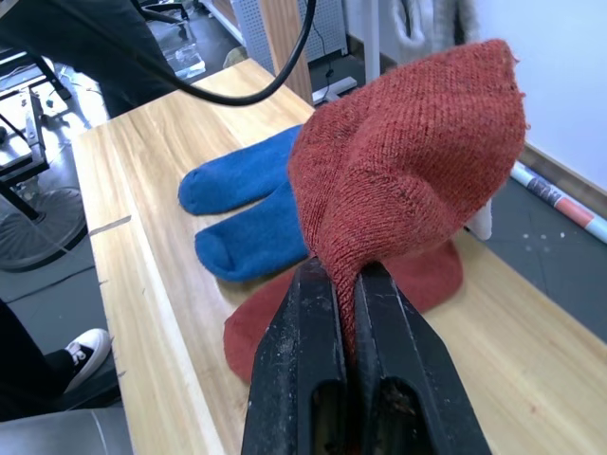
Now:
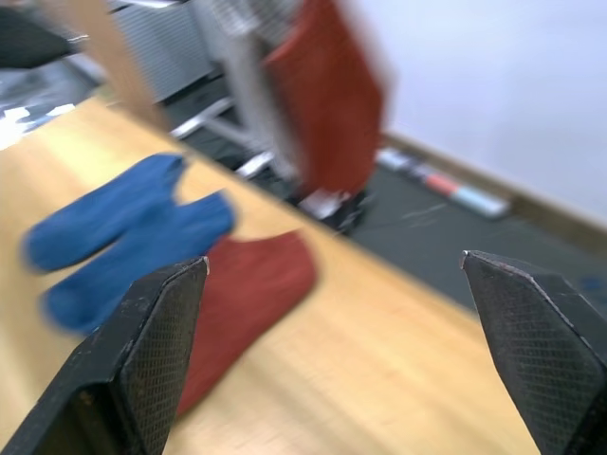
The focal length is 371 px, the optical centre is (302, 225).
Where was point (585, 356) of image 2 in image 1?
on the gripper
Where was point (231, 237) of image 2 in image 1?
hidden
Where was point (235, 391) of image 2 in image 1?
hidden
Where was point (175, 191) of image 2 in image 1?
hidden
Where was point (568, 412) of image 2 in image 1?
on the gripper
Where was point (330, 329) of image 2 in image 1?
[464, 341]
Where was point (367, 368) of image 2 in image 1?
[499, 392]
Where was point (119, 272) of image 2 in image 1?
[261, 230]
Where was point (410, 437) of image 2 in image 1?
out of view
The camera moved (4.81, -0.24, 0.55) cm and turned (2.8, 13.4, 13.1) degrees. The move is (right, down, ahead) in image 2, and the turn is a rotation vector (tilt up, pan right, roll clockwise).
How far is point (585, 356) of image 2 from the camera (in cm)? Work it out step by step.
In image 1: it moves with the camera, so can't triangulate
Estimated depth: about 5.9 cm
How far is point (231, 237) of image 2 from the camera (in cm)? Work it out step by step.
In image 1: hidden, so can't triangulate
Estimated depth: about 31.8 cm
